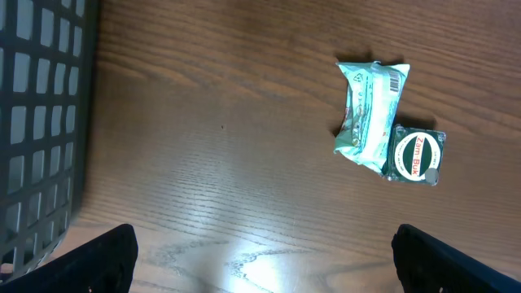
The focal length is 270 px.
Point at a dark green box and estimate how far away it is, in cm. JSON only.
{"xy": [415, 155], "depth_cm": 30.1}
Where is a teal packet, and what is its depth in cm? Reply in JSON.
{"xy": [375, 80], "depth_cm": 27.8}
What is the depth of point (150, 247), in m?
0.33
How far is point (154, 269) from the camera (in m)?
0.33
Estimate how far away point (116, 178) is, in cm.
31.5
